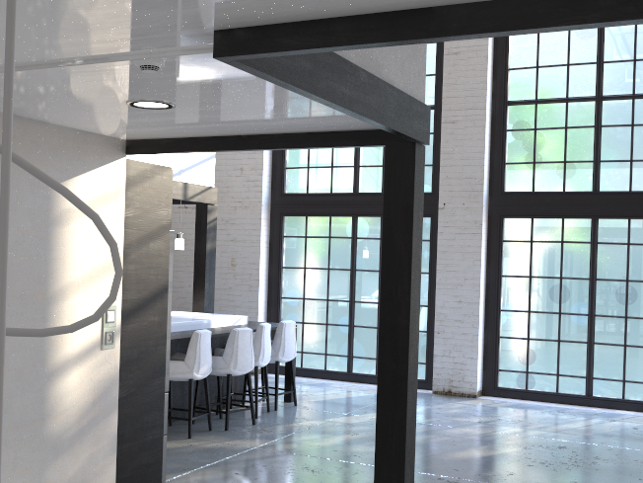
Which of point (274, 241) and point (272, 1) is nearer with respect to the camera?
point (272, 1)

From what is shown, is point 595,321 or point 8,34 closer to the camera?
point 8,34

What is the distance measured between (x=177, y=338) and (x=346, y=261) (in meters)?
4.49

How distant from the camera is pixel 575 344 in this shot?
10580 mm

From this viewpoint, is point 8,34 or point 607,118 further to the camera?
point 607,118

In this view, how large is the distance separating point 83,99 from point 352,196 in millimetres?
8007

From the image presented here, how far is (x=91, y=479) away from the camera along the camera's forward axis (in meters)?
4.95

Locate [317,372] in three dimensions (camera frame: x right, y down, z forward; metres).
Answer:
(-0.06, 1.78, 11.84)

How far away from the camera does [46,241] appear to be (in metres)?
4.58

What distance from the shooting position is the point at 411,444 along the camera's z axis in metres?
4.39

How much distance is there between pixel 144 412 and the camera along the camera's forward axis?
18.2 ft

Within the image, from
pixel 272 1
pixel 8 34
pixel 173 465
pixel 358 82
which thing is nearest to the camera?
pixel 8 34

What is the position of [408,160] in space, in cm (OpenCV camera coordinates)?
(42, -40, 434)

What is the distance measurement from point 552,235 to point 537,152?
3.35 ft

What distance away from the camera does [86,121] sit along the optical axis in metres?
4.52

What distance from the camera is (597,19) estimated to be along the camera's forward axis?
2.19 m

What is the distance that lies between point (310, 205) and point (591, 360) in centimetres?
408

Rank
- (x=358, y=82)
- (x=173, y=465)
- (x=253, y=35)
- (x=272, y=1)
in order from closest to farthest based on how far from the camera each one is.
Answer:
(x=272, y=1) < (x=253, y=35) < (x=358, y=82) < (x=173, y=465)

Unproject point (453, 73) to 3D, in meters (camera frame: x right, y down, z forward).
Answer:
(1.61, -2.06, 10.96)

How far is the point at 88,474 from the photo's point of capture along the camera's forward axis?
492 cm

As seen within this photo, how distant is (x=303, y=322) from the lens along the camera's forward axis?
39.4 feet

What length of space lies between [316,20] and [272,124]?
1994mm

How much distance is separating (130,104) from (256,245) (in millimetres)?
8105
